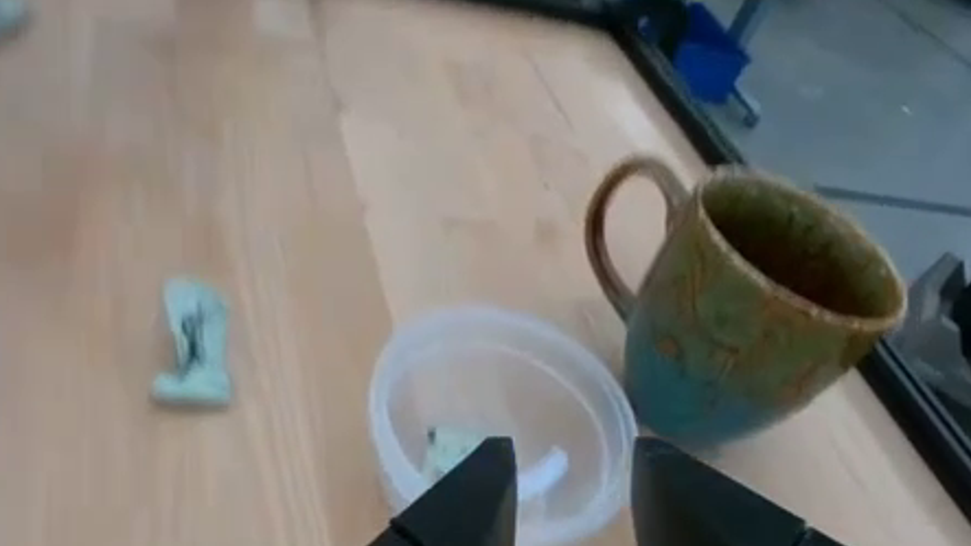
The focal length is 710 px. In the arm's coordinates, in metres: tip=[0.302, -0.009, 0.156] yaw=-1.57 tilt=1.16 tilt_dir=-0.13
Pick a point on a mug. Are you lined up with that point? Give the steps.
Mug: pixel (768, 299)
Spot straight below the gripper: below the image
Gap right in the image ≈ 0.109 m
Gap up in the image ≈ 0.135 m
Image right, in the arm's axes = (cos(yaw), sin(yaw)) = (cos(-1.57), sin(-1.57)) = (0.001, -1.000)
Image up, in the arm's axes = (-sin(yaw), cos(yaw)) = (1.000, 0.001)
Move = gap right × image right + gap up × image up = 0.109 × (0.001, -1.000) + 0.135 × (1.000, 0.001) = (0.135, -0.109) m
Goal = tip + move = (0.302, -0.009) + (0.135, -0.109) = (0.437, -0.118) m
Length of the move = √(0.135² + (-0.109)²) = 0.174 m
Lined up (within 0.02 m)? 0.174 ≥ 0.02, so no
